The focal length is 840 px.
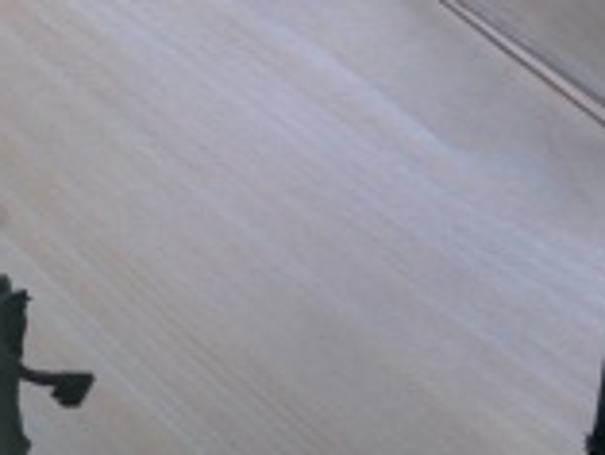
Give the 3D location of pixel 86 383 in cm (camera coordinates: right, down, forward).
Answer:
(-5.1, 3.7, 19.1)

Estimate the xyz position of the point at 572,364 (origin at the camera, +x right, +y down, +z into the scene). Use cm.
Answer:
(5.6, 2.9, 17.9)

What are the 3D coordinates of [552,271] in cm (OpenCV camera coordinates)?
(5.3, 1.0, 18.4)

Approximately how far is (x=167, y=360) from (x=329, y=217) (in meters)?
0.05

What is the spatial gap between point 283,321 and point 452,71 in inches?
2.72

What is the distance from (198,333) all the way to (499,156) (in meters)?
0.08

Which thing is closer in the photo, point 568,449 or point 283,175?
point 568,449

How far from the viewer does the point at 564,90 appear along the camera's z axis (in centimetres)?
19.3

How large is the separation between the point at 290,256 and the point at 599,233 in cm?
6.7

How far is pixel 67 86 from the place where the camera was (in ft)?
0.68

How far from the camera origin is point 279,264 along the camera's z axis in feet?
0.63

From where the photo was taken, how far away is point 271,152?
198mm

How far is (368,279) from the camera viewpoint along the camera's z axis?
0.19 m

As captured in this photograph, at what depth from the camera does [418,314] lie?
0.19 metres

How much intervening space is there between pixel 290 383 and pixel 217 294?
26 millimetres

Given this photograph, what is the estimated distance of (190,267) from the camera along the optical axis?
0.637 ft

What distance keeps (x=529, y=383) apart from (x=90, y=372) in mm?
98

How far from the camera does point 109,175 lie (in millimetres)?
202

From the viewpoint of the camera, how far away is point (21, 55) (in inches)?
8.36
